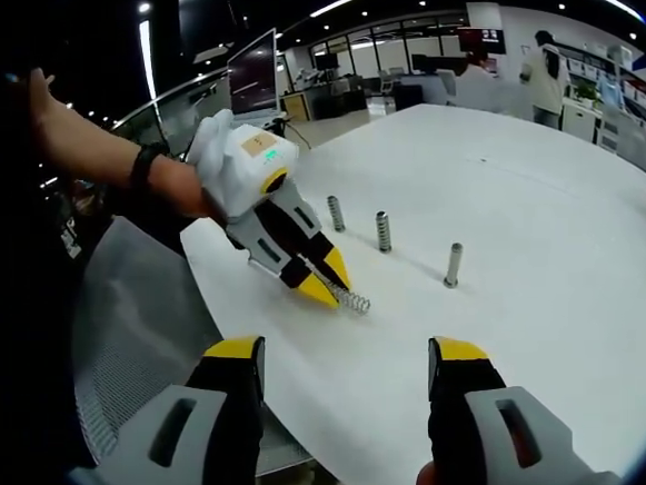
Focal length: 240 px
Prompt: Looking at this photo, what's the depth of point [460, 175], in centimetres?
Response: Around 39.6 cm.

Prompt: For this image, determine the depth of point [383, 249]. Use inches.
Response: Around 11.9 in.

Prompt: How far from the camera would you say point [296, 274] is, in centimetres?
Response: Around 21.6 cm.

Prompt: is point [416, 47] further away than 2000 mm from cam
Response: Yes.

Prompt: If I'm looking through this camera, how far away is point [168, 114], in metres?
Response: Around 4.344 m.

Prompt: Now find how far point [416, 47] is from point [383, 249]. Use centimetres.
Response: Around 634.1 cm.

